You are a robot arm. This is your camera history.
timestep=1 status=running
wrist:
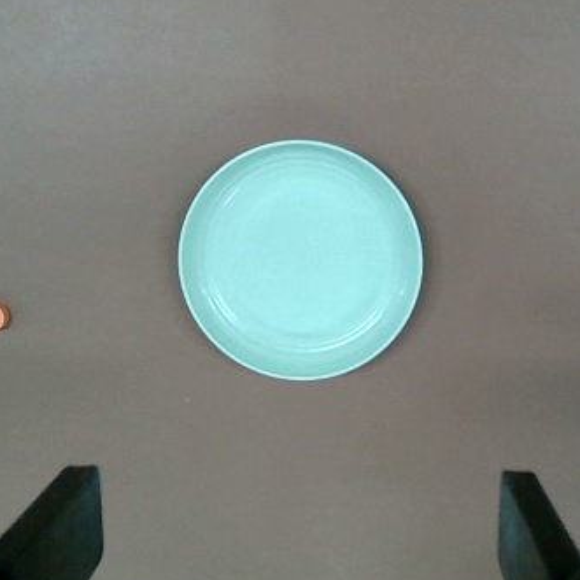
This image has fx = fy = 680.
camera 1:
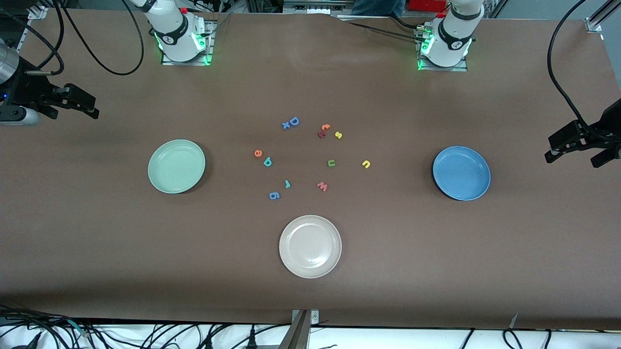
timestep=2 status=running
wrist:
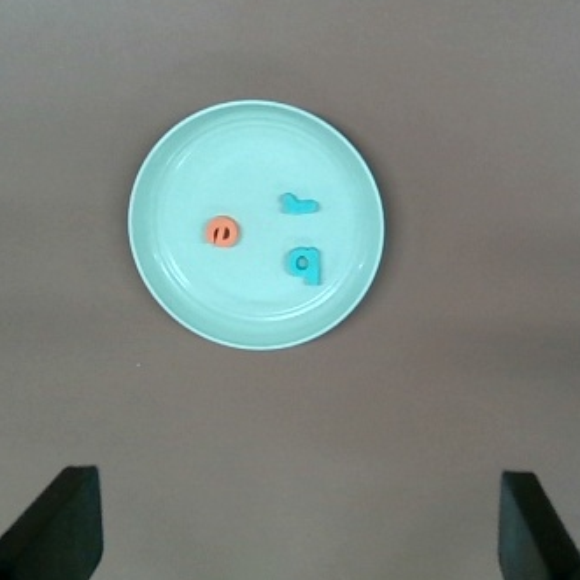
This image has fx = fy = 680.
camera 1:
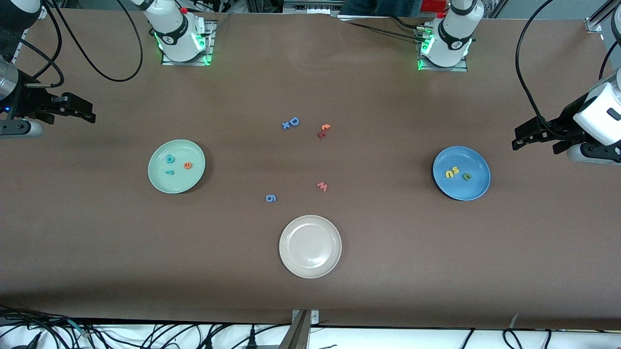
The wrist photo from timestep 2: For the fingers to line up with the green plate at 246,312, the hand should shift 2.9 in left.
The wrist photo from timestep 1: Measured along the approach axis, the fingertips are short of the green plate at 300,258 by 16.2 in.
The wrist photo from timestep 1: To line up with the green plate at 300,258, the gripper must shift left.
